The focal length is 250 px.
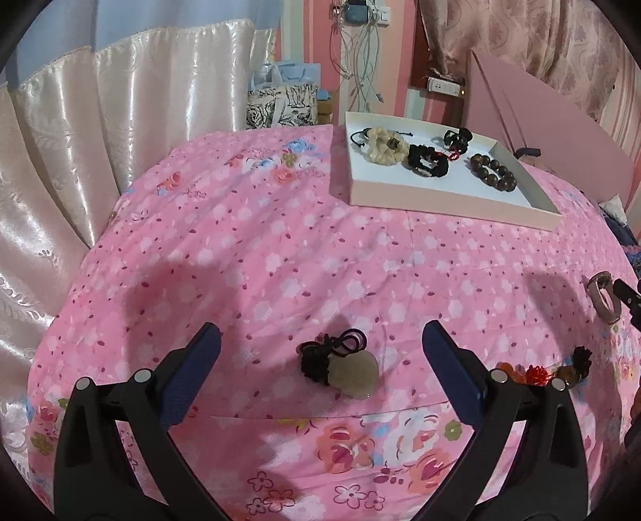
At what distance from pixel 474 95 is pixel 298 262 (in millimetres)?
1030

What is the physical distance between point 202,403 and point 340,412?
0.291ft

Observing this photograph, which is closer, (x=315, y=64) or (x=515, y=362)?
(x=515, y=362)

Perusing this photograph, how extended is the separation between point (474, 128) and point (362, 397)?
1.081 metres

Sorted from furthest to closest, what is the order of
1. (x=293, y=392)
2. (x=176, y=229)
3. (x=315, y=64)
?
(x=315, y=64), (x=176, y=229), (x=293, y=392)

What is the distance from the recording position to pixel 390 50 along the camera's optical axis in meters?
0.705

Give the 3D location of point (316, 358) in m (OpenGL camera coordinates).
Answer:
(-0.002, -0.066, -0.150)

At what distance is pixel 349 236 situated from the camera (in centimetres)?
23.0

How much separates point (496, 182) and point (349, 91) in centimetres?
82.0

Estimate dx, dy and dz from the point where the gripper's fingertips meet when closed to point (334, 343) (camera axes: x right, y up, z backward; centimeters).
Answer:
(1.0, -2.4, -2.9)

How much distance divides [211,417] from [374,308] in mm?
140

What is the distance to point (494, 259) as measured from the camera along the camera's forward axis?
0.707ft

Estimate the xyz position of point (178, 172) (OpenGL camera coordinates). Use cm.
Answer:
(-20.3, 11.9, -30.1)

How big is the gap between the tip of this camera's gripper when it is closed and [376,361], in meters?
0.056

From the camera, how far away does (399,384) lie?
0.467 ft

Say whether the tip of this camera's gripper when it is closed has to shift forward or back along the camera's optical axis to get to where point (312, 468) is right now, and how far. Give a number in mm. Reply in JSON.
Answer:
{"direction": "back", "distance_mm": 25}

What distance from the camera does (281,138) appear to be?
0.369m

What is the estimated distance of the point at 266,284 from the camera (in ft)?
0.625

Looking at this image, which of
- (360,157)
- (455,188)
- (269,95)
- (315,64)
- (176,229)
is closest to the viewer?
(176,229)

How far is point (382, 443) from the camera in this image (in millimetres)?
116

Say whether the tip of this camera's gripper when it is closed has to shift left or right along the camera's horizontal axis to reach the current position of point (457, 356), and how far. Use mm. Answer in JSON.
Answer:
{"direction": "right", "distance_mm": 51}

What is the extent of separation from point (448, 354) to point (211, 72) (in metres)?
0.564

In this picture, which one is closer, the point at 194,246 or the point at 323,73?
the point at 194,246

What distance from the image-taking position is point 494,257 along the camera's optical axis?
0.712 ft

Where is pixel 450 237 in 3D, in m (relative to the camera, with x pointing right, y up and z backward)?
(0.137, 0.019, -0.234)

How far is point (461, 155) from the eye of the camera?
368 mm

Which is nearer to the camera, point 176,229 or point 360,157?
point 176,229
